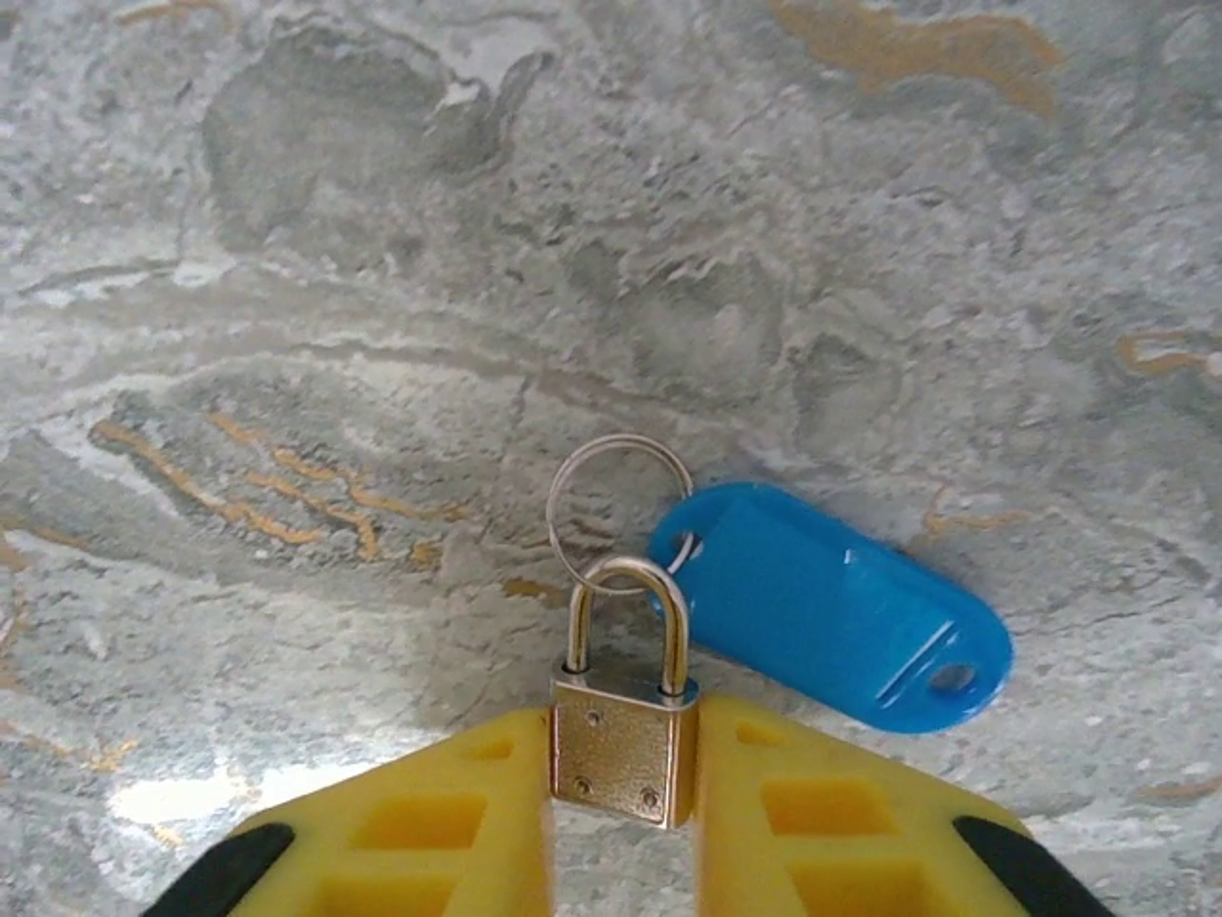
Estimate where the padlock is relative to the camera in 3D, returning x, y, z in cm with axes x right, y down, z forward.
[0.0, 3.6, 8.9]

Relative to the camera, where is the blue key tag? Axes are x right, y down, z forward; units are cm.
[2.6, 1.8, 8.9]

